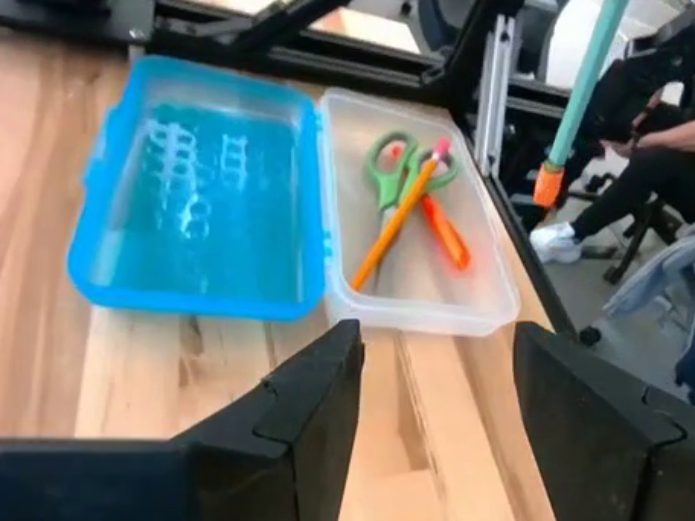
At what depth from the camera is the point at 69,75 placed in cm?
40.4

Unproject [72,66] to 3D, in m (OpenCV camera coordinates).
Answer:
(-0.216, -0.154, 0.413)

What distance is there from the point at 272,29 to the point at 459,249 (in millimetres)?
262

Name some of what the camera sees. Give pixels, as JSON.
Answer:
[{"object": "clear tray", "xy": [421, 271]}]

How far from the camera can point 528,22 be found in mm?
1710

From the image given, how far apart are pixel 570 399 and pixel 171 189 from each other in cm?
32.9

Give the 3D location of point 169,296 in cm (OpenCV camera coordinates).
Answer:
(-9.6, 2.0, 28.2)

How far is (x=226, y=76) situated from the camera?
1.349ft

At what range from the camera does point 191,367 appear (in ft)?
0.926

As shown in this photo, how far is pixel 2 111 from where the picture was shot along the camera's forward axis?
363mm

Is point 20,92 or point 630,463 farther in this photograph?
point 20,92

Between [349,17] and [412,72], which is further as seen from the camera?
[349,17]

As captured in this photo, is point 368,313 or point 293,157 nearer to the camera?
point 368,313

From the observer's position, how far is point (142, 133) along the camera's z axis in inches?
14.87

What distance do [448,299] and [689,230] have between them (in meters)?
1.198

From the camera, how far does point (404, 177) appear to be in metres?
0.422

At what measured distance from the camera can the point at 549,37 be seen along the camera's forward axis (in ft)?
5.725

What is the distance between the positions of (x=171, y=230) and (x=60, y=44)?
21.6 cm
